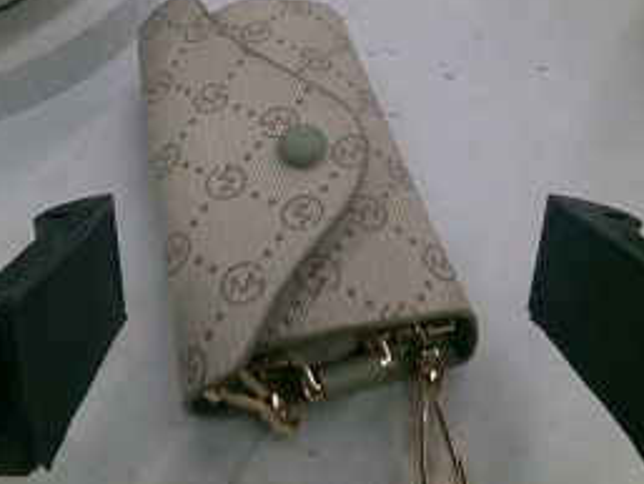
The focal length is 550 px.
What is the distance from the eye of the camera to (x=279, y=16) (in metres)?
0.15

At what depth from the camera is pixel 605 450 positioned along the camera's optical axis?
0.12m

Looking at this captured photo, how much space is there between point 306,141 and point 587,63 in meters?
0.13

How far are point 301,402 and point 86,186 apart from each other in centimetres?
8.0

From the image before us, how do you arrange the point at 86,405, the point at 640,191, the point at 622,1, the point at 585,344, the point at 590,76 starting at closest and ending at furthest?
the point at 585,344
the point at 86,405
the point at 640,191
the point at 590,76
the point at 622,1

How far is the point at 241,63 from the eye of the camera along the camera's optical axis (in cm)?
12.6

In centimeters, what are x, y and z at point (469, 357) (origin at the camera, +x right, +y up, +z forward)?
(3.1, -2.4, 11.8)

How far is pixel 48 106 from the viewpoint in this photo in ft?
0.51

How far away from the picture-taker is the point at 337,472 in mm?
111

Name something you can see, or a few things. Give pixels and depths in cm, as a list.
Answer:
- beige monogram key pouch (299, 214): 10.7 cm

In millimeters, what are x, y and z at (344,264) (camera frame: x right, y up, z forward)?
(4, -4, 106)

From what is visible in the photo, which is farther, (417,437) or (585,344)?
(417,437)

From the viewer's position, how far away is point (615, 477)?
11.8 cm

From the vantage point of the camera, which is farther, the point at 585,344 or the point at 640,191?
the point at 640,191

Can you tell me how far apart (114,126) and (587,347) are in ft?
0.43

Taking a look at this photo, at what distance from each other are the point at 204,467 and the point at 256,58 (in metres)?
0.09

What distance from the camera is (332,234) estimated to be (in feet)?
0.36

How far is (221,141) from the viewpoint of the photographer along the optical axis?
0.12m
